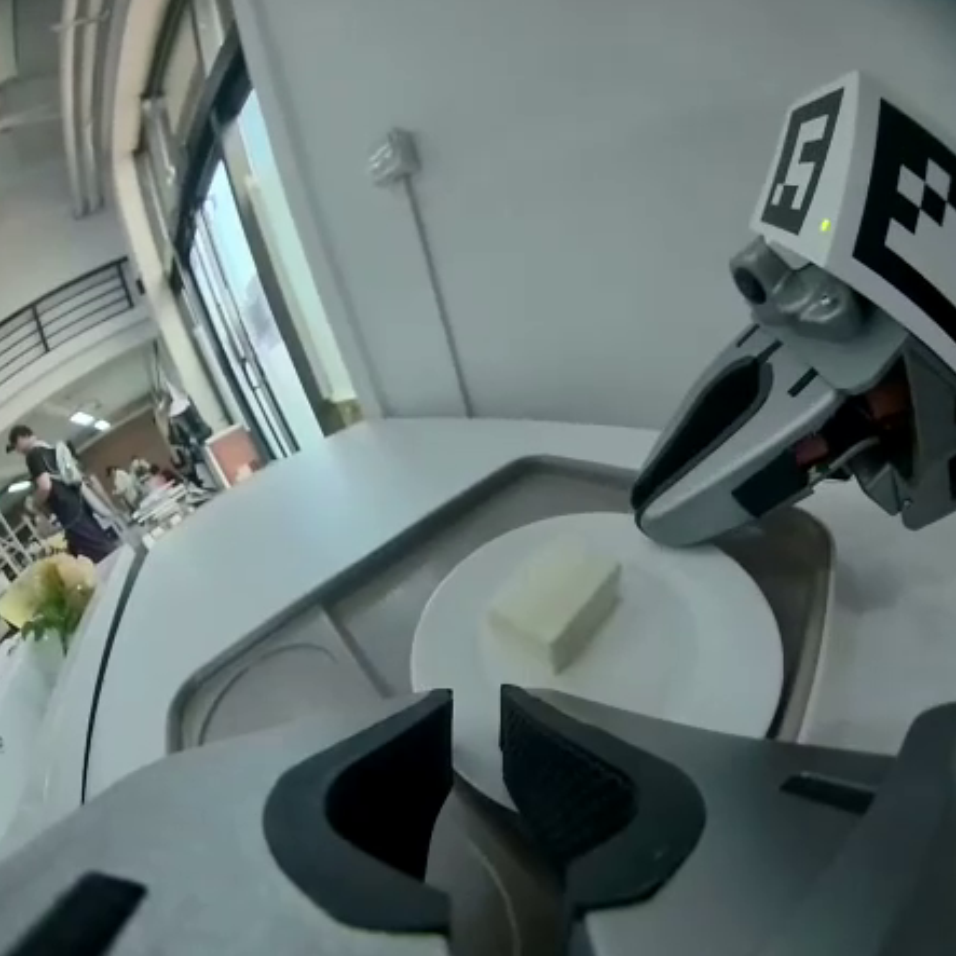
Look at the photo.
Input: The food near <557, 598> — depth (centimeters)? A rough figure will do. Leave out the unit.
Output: 13
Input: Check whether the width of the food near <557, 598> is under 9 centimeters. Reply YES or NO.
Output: YES.
